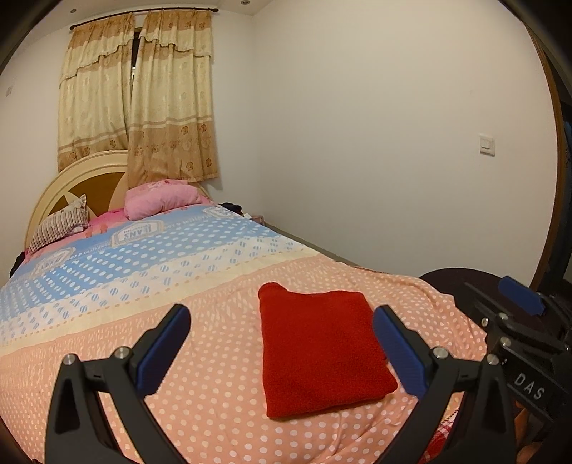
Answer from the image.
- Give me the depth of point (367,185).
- Point (367,185) sits about 133.1cm away.
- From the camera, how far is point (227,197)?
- It's roughly 218.8cm from the lens.
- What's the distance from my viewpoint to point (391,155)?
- Looks like 111.0cm.
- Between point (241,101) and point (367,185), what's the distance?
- About 158.0cm.
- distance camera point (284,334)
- Looks like 32.4cm.
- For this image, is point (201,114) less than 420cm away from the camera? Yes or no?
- Yes.
